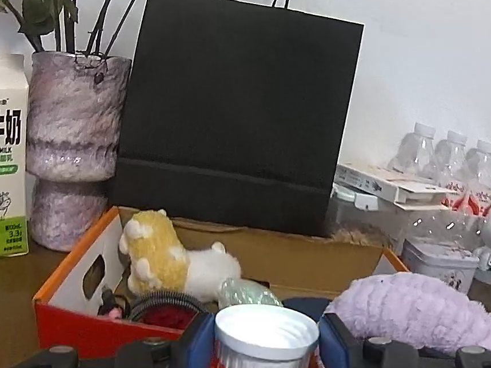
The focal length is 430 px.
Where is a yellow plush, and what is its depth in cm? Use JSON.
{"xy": [160, 261], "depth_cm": 39.3}
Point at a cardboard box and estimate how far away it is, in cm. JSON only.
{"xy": [297, 266], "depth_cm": 49.7}
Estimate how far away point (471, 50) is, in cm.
58.3
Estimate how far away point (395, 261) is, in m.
0.465
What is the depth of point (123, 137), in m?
0.452
